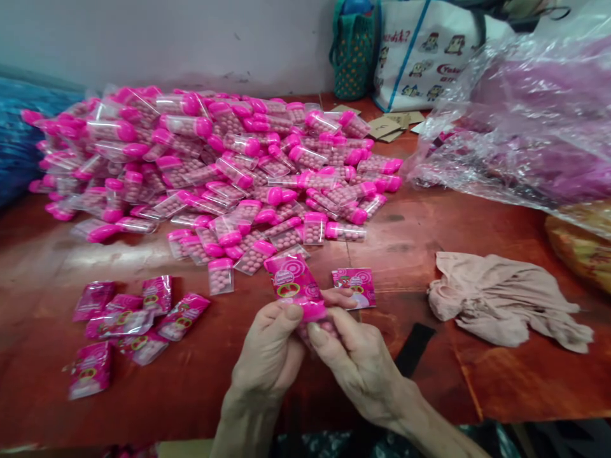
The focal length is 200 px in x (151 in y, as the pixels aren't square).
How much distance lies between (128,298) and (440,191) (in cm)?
57.1

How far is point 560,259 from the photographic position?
0.271 m

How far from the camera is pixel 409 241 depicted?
1.051 feet

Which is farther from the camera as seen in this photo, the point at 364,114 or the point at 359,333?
the point at 364,114

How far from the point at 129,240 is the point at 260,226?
0.253 metres

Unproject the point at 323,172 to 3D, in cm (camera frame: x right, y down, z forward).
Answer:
(3.5, -13.7, 36.1)

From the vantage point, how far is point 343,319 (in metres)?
0.176

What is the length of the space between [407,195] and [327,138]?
20.6cm

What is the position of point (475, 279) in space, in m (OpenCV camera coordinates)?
(0.242, 0.095, 0.263)

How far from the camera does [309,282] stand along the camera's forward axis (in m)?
0.187

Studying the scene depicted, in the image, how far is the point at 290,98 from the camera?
0.599m

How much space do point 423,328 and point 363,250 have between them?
16.0 cm

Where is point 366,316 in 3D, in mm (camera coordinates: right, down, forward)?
(87, 162, 275)

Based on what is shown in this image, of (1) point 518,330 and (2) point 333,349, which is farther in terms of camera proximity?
(1) point 518,330

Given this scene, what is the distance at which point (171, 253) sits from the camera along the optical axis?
1.219ft

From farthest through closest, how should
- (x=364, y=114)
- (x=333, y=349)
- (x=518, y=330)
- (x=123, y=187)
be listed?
(x=364, y=114)
(x=123, y=187)
(x=518, y=330)
(x=333, y=349)

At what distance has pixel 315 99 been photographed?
576 millimetres

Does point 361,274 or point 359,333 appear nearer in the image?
point 359,333

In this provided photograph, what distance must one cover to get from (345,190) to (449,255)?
218 mm

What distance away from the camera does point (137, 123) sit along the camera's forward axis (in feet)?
1.255

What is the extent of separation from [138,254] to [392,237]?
44.6 centimetres

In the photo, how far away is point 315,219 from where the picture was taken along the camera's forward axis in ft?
1.137

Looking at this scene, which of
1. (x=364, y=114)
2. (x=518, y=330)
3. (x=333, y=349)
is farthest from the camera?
(x=364, y=114)
